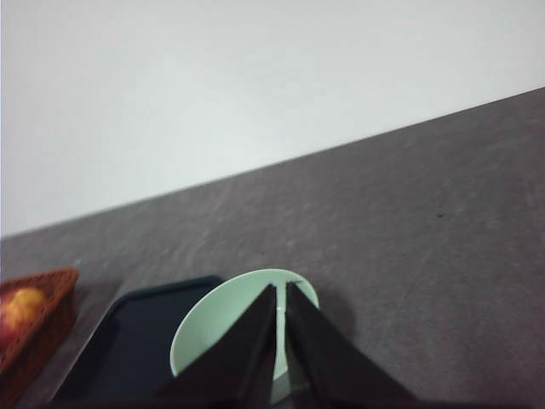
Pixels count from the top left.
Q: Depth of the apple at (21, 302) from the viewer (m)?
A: 0.468 meters
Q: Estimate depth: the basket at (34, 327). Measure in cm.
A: 43.5 centimeters
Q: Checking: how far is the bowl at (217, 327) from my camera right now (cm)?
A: 38.4 centimeters
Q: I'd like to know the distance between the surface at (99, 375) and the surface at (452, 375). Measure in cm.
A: 35.4 centimeters
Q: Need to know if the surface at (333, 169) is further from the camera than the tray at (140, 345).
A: yes
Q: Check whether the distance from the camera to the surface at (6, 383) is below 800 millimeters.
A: yes
